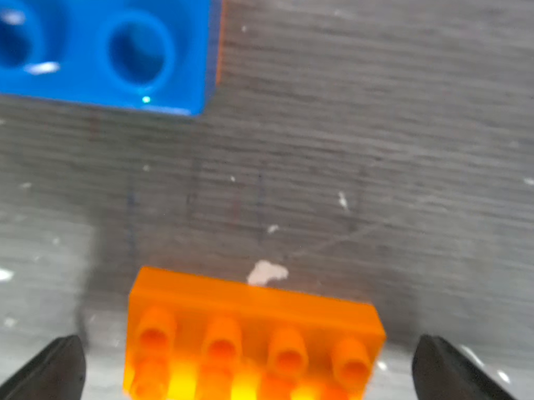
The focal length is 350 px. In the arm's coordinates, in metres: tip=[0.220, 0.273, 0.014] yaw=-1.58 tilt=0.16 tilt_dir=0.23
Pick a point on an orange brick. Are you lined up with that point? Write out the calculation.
Orange brick: at (253, 359)
Spot straight below the gripper: (265, 353)
Gap right in the picture ≈ -0.003 m
Gap up in the picture ≈ 0.006 m
Picture right, in the arm's axes = (cos(yaw), sin(yaw)) = (cos(-1.58), sin(-1.58)) = (-0.009, -1.000)
Picture up, in the arm's axes = (-sin(yaw), cos(yaw)) = (1.000, -0.009)
Move = gap right × picture right + gap up × picture up = -0.003 × (-0.009, -1.000) + 0.006 × (1.000, -0.009) = (0.006, 0.003) m
Target = tip + move = (0.220, 0.273) + (0.006, 0.003) = (0.226, 0.276) m
Length of the move = √(0.006² + 0.003²) = 0.007 m
Lined up (within 0.02 m)? 0.007 < 0.02, so yes
